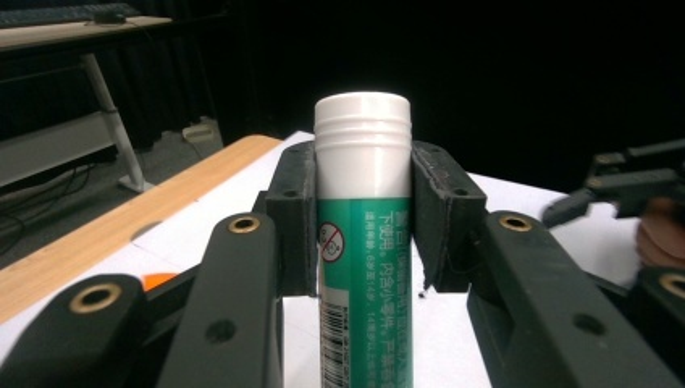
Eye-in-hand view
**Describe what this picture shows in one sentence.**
A black two-fingered gripper holds an upright green-and-white tube above a white surface on a wooden table, with a dark backdrop and part of another desk behind it.

**Tell me whether the spot at pixel x=141, y=49 is closer to the camera than the white ribbed cap seen at x=362, y=122. Answer in JSON.**
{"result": false}

**Quick one: depth of the spot at pixel x=509, y=254 in inches? Answer in JSON.**
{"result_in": 2.4}

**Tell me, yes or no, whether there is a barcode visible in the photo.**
Yes, there is.

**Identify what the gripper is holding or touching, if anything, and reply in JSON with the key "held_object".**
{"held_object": "green-and-white tube with a white cap"}

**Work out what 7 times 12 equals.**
84

